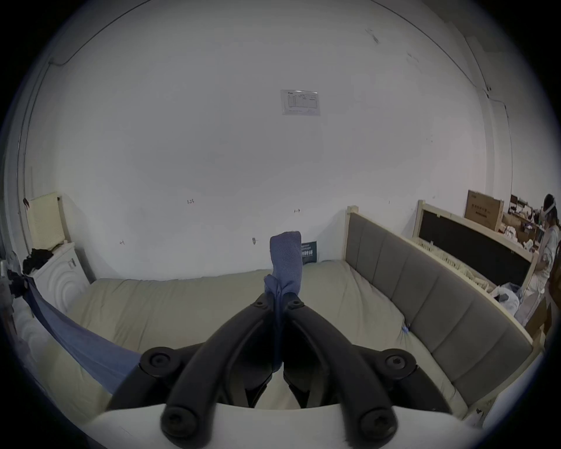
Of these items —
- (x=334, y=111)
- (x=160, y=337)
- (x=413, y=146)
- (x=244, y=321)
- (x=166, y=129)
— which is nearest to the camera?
(x=244, y=321)

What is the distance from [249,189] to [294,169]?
276 millimetres

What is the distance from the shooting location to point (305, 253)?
108.0 centimetres

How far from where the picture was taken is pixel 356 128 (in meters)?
0.872

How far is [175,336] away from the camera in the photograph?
19.82 inches

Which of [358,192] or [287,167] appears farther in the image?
[358,192]

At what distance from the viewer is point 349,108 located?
2.693 ft

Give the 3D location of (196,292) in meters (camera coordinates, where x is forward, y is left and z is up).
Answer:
(0.797, 0.467, -0.379)

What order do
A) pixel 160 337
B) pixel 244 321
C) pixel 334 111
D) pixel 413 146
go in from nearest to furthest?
pixel 244 321
pixel 160 337
pixel 334 111
pixel 413 146

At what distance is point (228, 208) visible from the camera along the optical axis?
2.968 feet

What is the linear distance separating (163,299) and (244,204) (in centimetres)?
72.3

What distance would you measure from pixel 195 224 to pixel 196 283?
35.7cm

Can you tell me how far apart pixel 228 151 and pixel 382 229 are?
872mm

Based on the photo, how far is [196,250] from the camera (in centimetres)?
93.8

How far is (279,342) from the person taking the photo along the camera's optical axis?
8.6 centimetres

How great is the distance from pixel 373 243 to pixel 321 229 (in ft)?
1.240

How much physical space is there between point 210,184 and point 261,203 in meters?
0.309

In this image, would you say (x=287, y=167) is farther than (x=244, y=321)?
Yes

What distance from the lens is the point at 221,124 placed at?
29.73 inches

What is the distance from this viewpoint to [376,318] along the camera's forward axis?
528mm

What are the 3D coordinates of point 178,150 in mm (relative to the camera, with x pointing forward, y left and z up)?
(751, 567, 411)

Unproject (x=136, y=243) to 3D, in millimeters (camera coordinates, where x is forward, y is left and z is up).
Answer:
(844, 976, -132)

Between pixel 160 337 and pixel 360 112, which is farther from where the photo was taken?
pixel 360 112
